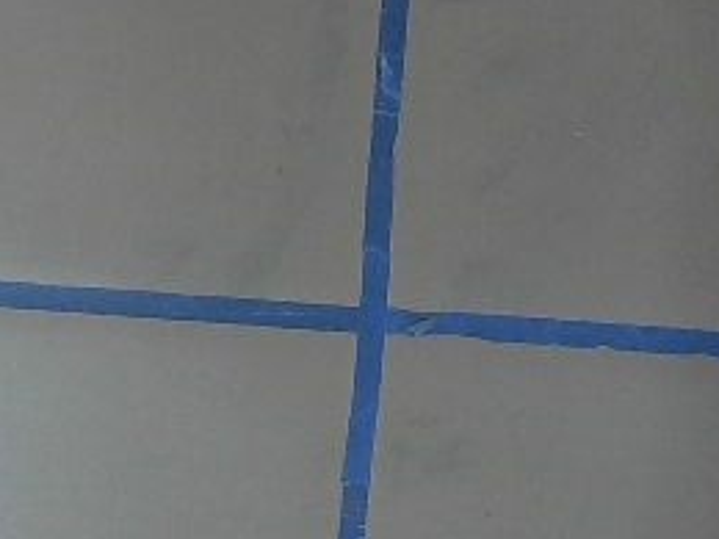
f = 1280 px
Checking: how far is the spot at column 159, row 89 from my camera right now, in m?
0.475 m
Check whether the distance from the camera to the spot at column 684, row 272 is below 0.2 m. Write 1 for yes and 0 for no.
0
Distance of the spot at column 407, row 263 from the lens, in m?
0.487 m
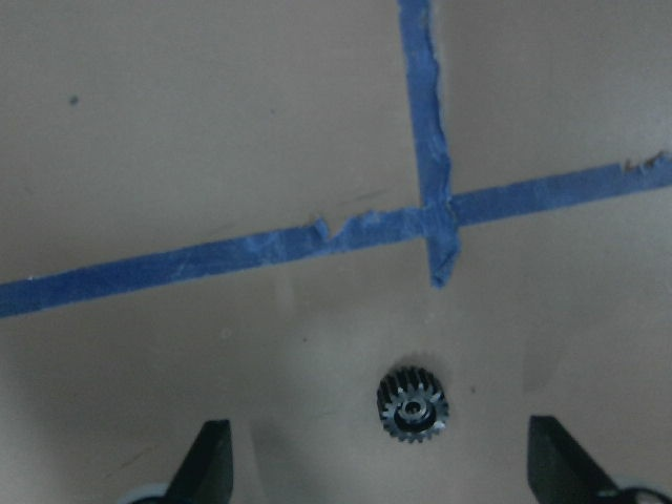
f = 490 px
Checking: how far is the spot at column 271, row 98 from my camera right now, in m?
0.132 m
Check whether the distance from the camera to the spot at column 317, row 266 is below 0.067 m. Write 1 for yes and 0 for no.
0
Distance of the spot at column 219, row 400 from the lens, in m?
0.158 m
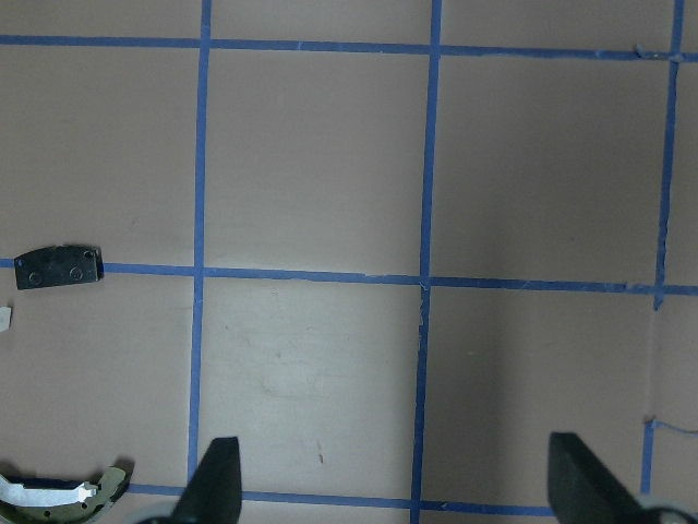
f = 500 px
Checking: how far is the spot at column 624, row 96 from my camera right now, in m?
0.518 m
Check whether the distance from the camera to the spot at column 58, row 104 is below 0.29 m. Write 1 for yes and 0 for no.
0
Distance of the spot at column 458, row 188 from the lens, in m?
0.527 m
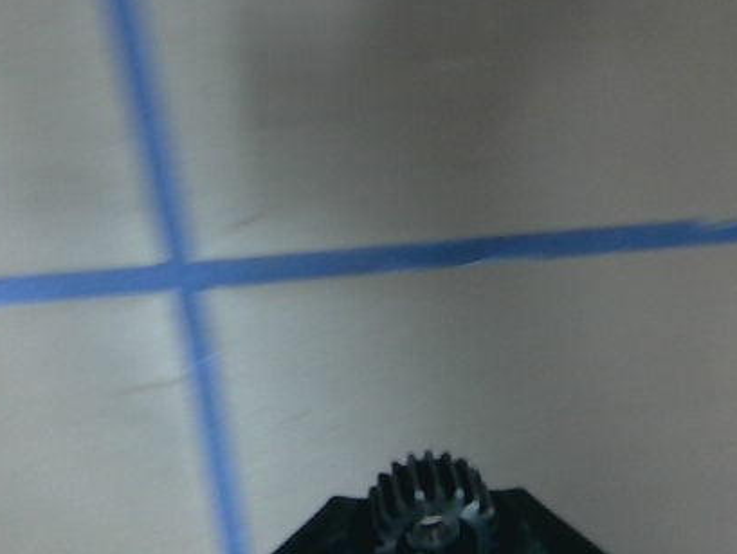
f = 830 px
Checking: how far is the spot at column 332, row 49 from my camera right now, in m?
0.252 m
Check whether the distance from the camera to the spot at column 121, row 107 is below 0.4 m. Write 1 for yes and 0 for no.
1
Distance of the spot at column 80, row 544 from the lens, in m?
0.318 m
